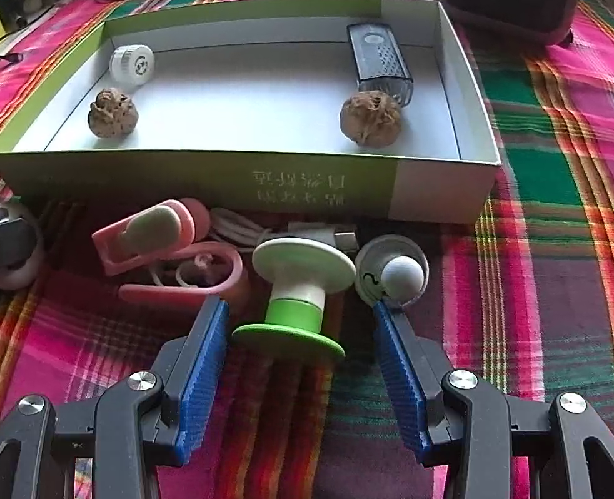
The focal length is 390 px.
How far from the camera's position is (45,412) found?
0.207 ft

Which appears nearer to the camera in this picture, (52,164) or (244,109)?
(52,164)

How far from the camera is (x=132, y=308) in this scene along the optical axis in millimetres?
138

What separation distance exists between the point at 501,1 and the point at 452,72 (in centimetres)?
10.3

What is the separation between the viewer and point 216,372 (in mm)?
101

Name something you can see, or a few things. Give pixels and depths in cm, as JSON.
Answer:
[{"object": "white gadget", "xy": [15, 276], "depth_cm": 13.6}, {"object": "box", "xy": [320, 184], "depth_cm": 13.4}, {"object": "white ball-topped disc", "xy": [394, 272], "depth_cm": 10.9}, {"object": "green-and-white spool", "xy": [297, 298], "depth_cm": 11.1}, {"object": "pink clip", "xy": [156, 235], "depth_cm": 12.0}]

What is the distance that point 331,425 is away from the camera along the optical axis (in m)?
0.112

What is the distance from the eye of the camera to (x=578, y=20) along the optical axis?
0.262m

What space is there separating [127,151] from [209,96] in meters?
0.089

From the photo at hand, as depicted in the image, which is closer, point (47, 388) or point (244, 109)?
point (47, 388)

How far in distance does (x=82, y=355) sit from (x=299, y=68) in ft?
0.621

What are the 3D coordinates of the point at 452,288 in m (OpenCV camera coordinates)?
(0.053, 0.015, 0.134)

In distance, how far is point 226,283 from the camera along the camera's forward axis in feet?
0.400

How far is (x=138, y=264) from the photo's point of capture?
0.128 meters

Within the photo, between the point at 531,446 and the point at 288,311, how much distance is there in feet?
0.244

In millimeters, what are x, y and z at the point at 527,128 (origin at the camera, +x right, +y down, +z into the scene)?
(119, -62, 174)

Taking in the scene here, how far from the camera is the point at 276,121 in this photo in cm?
18.5

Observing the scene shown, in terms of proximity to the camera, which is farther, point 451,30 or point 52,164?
point 451,30
